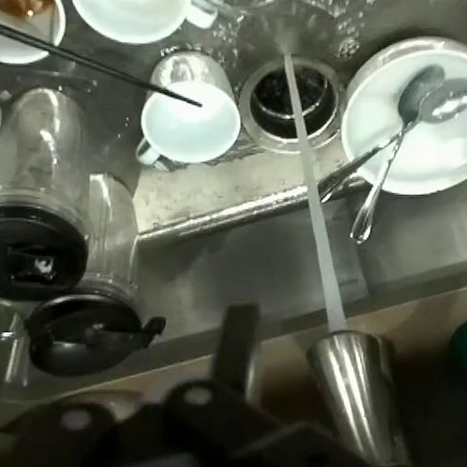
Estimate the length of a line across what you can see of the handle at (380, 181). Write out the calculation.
Real size ≈ 12.2 cm
Endpoints: (356, 242), (403, 127)
Size in the image = √((403 - 356)² + (242 - 127)²) = 124 px
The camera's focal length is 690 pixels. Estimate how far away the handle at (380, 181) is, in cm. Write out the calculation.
Depth = focal length × real size / size in the image = 690 × 12.2 / 124 = 67.9 cm
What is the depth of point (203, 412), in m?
0.112
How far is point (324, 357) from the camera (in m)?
0.464
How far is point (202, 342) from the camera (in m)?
0.697
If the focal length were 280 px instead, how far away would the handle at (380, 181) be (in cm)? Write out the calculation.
Depth = focal length × real size / size in the image = 280 × 12.2 / 124 = 27.5 cm
